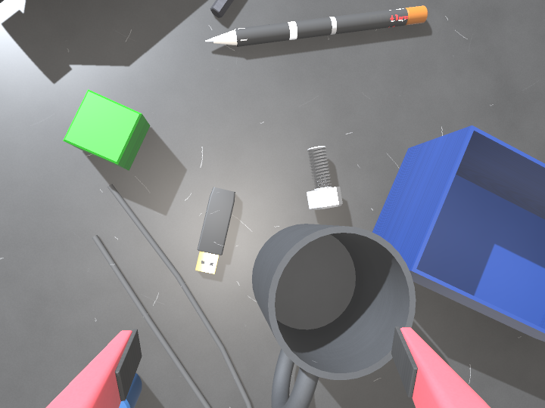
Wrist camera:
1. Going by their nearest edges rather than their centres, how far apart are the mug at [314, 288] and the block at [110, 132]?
3.6 in.
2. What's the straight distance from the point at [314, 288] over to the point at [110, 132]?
5.9 in.
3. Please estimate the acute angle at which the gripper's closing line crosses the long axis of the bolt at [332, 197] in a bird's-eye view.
81°.
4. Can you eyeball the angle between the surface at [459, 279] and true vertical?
90°.
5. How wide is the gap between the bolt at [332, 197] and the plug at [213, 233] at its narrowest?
1.7 in.
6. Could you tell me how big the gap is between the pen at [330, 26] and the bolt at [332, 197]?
2.8 in.
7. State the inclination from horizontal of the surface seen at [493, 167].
90°.
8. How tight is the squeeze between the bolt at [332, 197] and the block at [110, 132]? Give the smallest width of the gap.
3.8 in.
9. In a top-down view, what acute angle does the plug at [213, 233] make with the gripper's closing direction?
77°.
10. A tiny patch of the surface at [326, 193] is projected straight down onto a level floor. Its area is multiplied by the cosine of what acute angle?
0°.
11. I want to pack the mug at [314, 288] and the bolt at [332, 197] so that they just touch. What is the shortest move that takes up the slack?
0.3 in.
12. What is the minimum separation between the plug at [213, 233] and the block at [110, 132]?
2.0 in.
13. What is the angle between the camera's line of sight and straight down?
8°.
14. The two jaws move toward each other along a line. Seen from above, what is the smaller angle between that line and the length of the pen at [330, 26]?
11°.
